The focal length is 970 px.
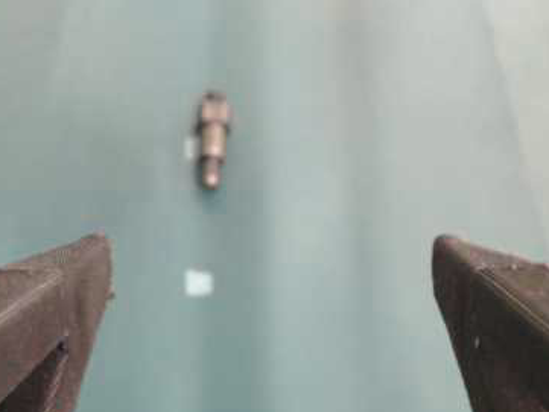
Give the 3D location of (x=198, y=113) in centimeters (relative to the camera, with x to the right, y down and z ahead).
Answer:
(-4.1, -5.0, 52.4)

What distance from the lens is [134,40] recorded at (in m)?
0.557

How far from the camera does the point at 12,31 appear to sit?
554 mm

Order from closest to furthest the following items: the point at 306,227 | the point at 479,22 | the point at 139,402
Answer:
the point at 139,402
the point at 306,227
the point at 479,22

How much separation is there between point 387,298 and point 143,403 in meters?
0.124

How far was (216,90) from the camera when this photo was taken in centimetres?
53.8

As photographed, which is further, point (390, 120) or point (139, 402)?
point (390, 120)

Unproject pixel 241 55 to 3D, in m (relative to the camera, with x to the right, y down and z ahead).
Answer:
(-0.019, -0.087, 0.557)

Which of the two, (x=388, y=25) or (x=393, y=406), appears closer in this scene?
(x=393, y=406)

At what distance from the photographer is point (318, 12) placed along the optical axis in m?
0.588

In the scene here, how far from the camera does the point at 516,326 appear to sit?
4.58 inches

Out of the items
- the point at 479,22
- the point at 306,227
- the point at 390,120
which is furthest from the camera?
the point at 479,22

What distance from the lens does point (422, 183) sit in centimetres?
50.7

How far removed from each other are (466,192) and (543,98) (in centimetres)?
9.4

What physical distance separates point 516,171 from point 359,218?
0.314 ft

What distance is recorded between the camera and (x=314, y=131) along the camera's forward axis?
52.4 centimetres

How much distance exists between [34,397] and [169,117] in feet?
1.296

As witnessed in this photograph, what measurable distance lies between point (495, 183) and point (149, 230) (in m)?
0.183

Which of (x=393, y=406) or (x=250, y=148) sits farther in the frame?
(x=250, y=148)

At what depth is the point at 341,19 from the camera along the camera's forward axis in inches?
23.07

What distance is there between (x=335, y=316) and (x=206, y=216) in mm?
84

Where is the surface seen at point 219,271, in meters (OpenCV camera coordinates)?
(-0.026, 0.031, 0.460)

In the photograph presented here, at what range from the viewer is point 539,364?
0.356 ft
